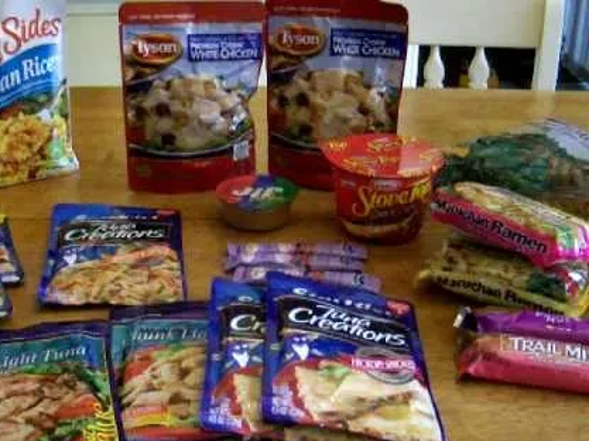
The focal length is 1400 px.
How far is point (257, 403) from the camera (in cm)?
94.7
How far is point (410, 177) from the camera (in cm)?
114.0
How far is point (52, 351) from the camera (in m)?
0.992
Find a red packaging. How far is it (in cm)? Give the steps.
Location: (383, 184)
Endpoints: (363, 134), (406, 240)
Apparent span = sqrt((406 - 363)**2 + (240 - 134)**2) = 114 px
Physical span ~ 9.5 cm
Depth = focal length * physical span / apparent span = 1400 * 9.5 / 114 = 116.7 cm
